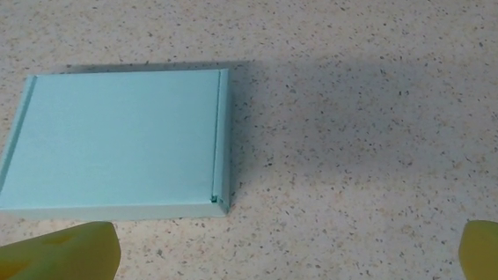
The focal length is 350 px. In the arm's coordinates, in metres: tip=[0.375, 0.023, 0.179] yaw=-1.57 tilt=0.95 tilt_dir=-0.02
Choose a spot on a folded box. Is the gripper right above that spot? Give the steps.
Folded box: pixel (119, 143)
Going straight down, the gripper lands at: (283, 272)
Offset right in the image ≈ -0.114 m
Offset up in the image ≈ 0.079 m
Image right, in the arm's axes = (cos(yaw), sin(yaw)) = (cos(-1.57), sin(-1.57)) = (0.001, -1.000)
Image up, in the arm's axes = (-sin(yaw), cos(yaw)) = (1.000, 0.001)
Move = offset right × image right + offset up × image up = -0.114 × (0.001, -1.000) + 0.079 × (1.000, 0.001) = (0.079, 0.114) m
Target = tip + move = (0.375, 0.023) + (0.079, 0.114) = (0.454, 0.137) m
Length of the move = √(0.079² + 0.114²) = 0.139 m
Lined up (within 0.02 m)? 0.139 ≥ 0.02, so no
